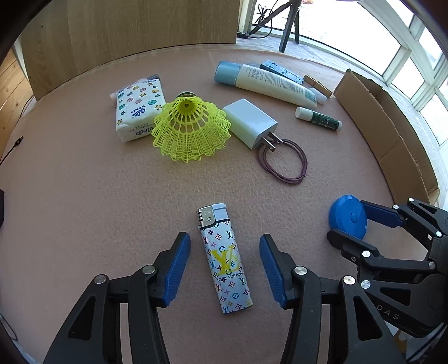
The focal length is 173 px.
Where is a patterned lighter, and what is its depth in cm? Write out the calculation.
Pixel: (224, 260)
Opposite edges: (207, 262), (239, 254)
Apparent size = √((239 - 207)² + (262 - 254)²) = 33 px
Real size ≈ 2.2 cm
Distance from the camera = focal length · real size / apparent size = 173 · 2.2 / 33 = 11.5 cm
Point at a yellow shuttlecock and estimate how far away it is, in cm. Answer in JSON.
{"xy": [190, 128], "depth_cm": 13.8}
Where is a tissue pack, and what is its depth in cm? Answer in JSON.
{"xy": [136, 112], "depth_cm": 13.5}
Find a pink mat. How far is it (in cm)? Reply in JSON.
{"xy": [84, 196], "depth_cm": 12.7}
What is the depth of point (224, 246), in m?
0.113
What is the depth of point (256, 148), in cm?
16.4
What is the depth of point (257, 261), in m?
0.124
